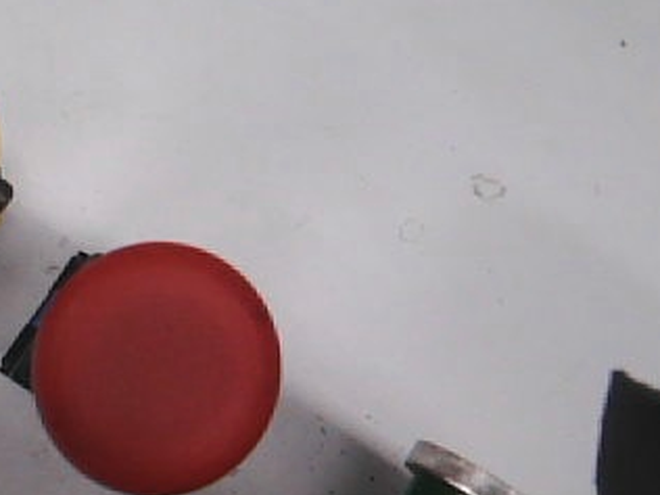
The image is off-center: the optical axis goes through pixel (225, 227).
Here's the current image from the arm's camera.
- What is the position of the red button in cm, measured from the camera along the axes x right, y down, z forward?
= -1.1, 1.9, 15.6
